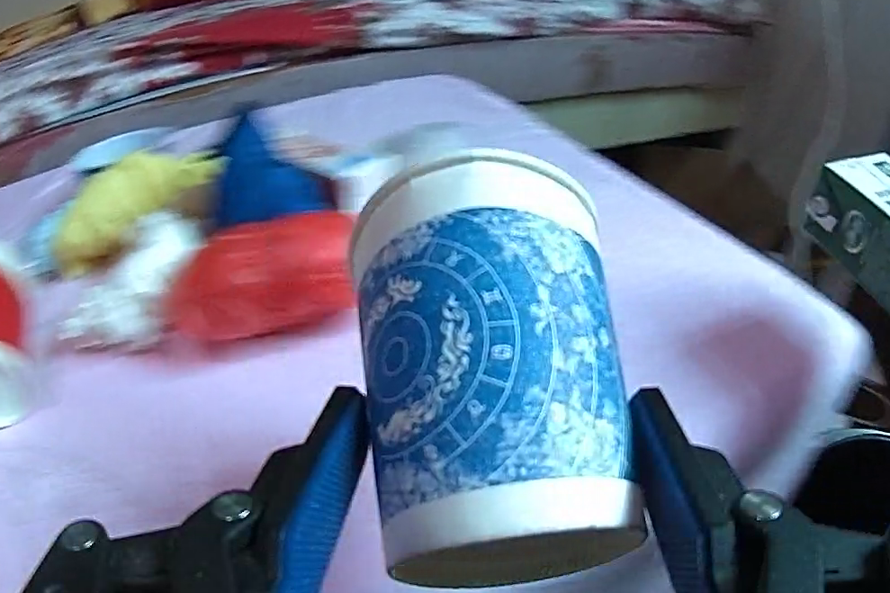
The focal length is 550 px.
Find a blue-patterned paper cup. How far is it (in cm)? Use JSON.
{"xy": [488, 356], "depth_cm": 9.2}
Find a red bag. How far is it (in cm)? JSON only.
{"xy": [258, 280], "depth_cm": 22.4}
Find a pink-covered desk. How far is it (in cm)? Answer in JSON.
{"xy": [168, 455], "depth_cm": 19.0}
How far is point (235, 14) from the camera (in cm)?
70.0
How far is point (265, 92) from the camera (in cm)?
58.4
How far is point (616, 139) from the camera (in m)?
0.909
